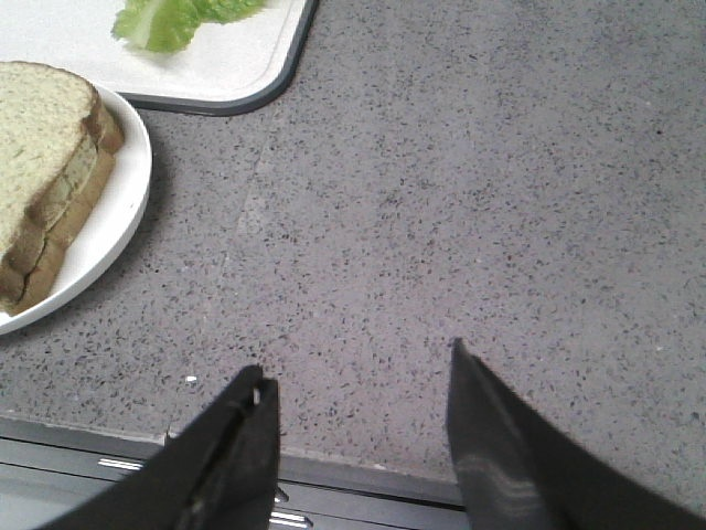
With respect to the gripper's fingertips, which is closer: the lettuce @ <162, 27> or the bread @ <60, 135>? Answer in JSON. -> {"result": "bread"}
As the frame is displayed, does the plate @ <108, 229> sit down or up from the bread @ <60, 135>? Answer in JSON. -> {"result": "down"}
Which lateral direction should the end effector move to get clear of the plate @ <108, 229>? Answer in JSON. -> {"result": "right"}
